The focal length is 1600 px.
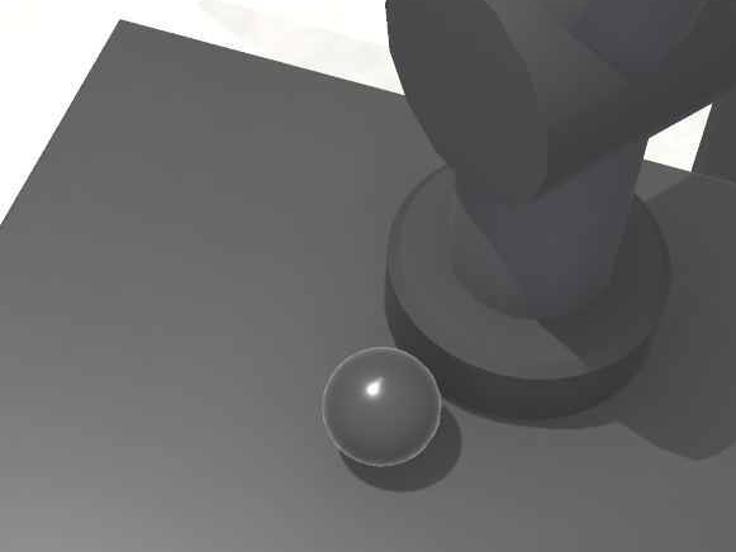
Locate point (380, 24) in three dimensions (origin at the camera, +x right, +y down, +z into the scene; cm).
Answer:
(1.5, -30.2, 191.8)

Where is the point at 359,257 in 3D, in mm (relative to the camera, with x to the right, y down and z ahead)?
(-3, -7, 595)

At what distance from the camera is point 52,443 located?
0.546m

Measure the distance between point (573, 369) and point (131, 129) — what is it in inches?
8.15

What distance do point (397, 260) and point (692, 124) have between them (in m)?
1.353

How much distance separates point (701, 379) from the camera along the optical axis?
1.868ft

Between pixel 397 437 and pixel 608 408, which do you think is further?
pixel 608 408

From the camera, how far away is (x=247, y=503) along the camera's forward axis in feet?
1.756

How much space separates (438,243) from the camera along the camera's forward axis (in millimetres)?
557

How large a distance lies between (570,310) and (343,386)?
8.2 cm

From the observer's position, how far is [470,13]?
429 mm

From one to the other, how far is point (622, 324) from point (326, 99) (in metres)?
0.168

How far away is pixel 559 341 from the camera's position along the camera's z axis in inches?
21.06

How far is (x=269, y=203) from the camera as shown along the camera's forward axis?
0.609 metres

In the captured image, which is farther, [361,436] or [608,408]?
[608,408]

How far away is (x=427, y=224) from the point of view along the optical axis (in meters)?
0.561
